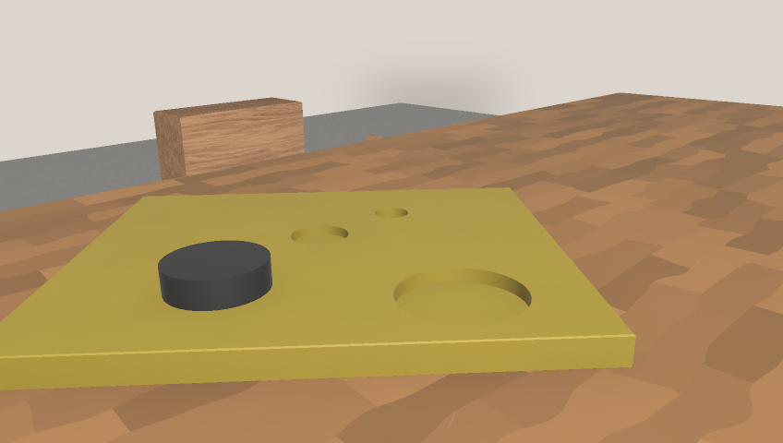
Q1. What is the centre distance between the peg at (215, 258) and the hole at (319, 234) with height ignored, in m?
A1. 0.07 m.

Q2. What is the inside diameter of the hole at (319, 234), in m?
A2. 0.03 m.

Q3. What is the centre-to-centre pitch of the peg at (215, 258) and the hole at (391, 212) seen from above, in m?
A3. 0.11 m.

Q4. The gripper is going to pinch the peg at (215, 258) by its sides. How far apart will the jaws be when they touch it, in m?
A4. 0.04 m.

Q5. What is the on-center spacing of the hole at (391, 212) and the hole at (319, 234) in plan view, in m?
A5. 0.05 m.

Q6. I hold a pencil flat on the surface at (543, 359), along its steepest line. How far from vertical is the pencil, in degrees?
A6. 0 degrees.

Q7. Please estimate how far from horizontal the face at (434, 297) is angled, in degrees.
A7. 0 degrees.

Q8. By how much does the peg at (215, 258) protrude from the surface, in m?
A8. 0.01 m.

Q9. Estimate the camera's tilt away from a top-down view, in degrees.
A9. 72 degrees.

